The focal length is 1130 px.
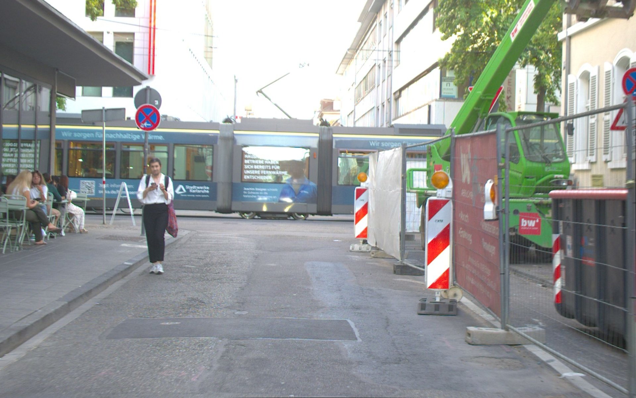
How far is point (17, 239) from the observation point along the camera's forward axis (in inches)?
716

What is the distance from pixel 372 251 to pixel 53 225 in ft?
21.0

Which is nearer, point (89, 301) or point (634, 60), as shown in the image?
point (89, 301)

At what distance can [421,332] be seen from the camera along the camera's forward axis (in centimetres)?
1132

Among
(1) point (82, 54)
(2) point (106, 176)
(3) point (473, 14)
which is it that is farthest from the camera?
(3) point (473, 14)

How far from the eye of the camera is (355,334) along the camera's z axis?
1066 centimetres

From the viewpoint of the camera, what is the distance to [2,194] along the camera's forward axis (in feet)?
58.4

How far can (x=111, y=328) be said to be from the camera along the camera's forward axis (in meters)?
11.0

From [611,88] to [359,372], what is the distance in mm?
16619

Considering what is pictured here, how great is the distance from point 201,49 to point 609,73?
1349 inches

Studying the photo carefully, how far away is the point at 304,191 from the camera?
39.0 m

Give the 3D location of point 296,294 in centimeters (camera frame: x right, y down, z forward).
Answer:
(-24, 122, 1406)

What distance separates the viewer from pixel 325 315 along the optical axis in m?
12.2

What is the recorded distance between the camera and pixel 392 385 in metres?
8.41

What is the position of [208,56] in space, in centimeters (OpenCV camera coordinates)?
(-563, -721, 5947)

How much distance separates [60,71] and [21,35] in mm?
4866

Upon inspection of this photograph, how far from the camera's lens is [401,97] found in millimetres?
69806

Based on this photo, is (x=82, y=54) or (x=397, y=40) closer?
(x=82, y=54)

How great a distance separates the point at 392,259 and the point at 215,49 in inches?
1895

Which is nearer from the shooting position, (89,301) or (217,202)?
(89,301)

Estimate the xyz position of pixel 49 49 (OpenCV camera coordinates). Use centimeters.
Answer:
(-494, -266, 2101)

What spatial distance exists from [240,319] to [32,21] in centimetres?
742

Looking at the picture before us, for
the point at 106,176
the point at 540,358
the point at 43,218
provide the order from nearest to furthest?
the point at 540,358 < the point at 43,218 < the point at 106,176
